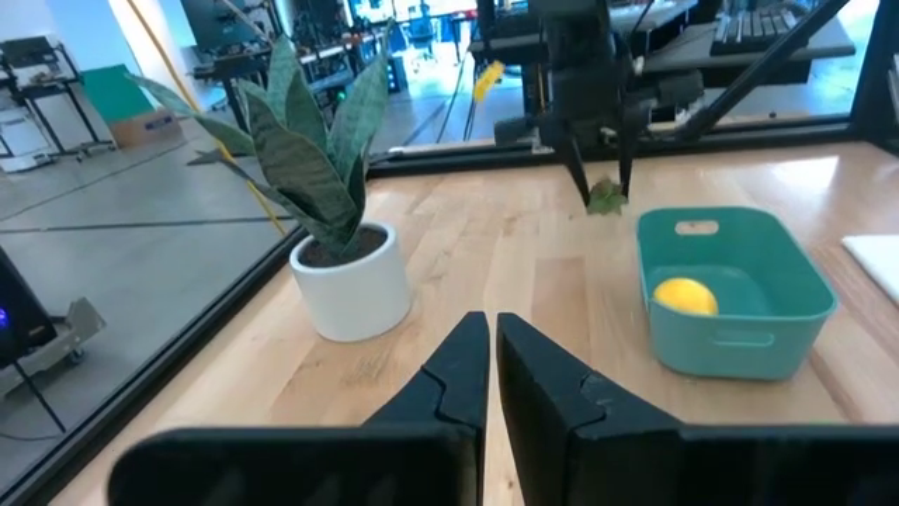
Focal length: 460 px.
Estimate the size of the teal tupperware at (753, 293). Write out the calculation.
Real size ~ 13.3 cm
Edges: (644, 293), (833, 293)
Size in the image = 833 - 644 = 189 px
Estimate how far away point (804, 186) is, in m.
0.518
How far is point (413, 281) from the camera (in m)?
0.469
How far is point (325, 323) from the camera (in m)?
0.392
